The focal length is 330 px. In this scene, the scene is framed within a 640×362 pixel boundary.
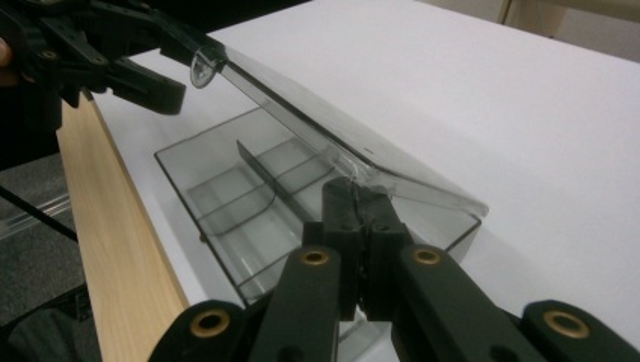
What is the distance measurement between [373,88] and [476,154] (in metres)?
0.136

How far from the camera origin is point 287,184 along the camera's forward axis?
0.246 m

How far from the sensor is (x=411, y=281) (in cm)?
6.3

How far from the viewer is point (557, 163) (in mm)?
262

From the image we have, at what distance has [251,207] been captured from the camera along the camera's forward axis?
0.794ft

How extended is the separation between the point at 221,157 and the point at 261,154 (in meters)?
0.038

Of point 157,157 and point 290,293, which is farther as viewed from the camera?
point 157,157

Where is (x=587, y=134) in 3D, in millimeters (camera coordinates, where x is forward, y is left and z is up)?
(282, -233, 40)

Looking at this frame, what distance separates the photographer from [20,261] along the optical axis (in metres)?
0.951

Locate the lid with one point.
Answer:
(317, 124)

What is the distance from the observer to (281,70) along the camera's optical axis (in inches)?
15.86

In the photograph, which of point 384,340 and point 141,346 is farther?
point 141,346

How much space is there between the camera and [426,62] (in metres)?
0.391

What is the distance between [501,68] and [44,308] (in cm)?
54.9

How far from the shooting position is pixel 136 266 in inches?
9.59

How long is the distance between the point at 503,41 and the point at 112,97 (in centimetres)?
48.5

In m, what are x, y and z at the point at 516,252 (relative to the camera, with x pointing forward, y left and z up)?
(0.210, -0.127, -0.046)

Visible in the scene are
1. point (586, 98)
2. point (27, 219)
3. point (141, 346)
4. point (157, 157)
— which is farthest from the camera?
point (27, 219)
